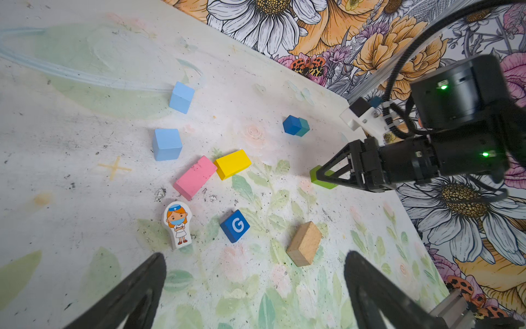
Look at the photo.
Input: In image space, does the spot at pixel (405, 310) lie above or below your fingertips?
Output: Below
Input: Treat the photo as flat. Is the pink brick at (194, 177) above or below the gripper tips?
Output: Above
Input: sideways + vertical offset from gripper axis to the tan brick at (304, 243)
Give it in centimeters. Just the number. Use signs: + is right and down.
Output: 7.6, 14.9
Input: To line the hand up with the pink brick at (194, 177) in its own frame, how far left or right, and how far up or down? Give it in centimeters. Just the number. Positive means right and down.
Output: -8.3, 4.9
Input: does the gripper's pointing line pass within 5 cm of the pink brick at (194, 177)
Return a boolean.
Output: False
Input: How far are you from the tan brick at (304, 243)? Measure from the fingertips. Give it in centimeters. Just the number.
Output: 21.6
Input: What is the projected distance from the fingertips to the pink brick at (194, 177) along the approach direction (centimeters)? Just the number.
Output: 15.8
